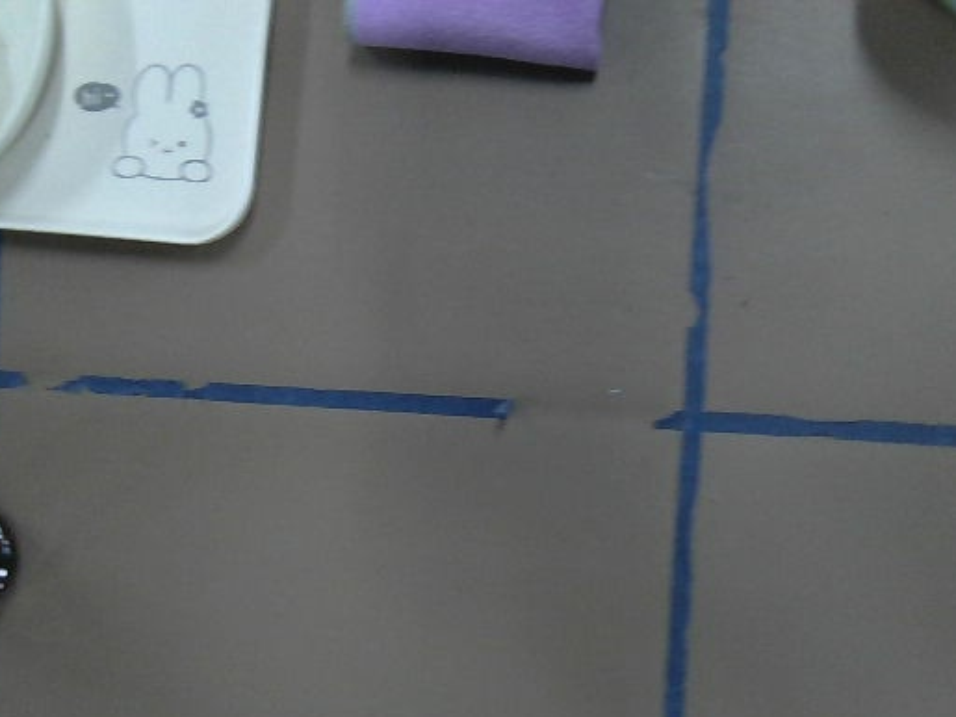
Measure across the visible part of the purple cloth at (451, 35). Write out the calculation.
True span ~ 12.2 cm
Opposite edges: (353, 35), (598, 35)
Span in pixels = 598 - 353 = 245 px
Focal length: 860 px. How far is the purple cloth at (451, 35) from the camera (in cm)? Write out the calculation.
Distance from the camera = focal length * true span / span in pixels = 860 * 12.2 / 245 = 42.8 cm
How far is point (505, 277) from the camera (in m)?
0.433
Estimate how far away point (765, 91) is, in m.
0.406
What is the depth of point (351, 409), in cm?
45.0
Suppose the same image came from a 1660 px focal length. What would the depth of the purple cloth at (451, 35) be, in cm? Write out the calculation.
Distance from the camera = focal length * true span / span in pixels = 1660 * 12.2 / 245 = 82.7 cm
